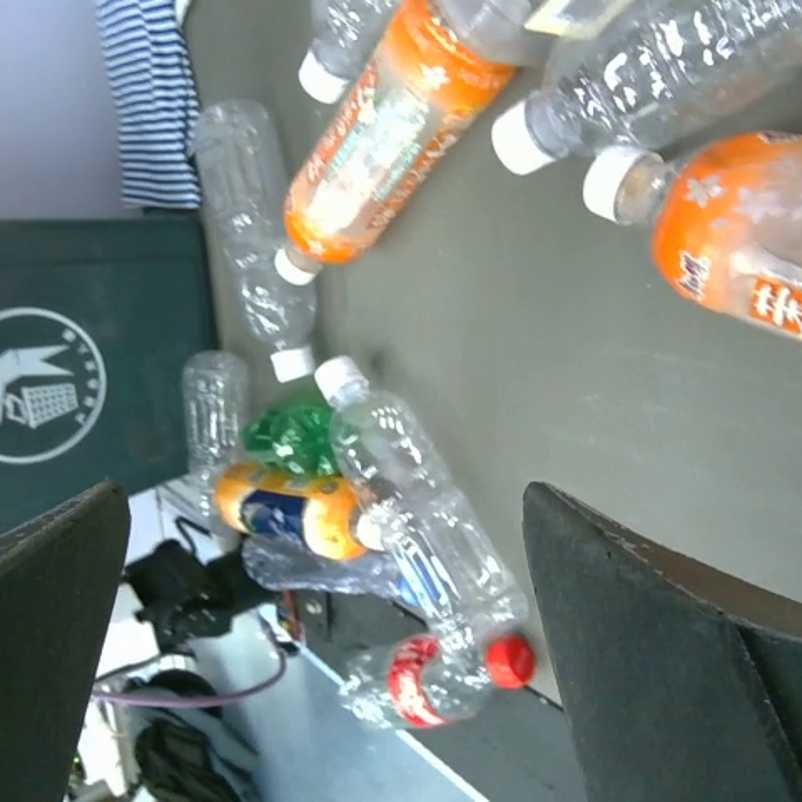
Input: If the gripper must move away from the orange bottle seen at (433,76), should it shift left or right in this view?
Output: left
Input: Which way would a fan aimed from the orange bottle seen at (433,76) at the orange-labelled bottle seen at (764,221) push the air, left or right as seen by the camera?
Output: right
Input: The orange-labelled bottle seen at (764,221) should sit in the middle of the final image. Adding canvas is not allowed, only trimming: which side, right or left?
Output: left
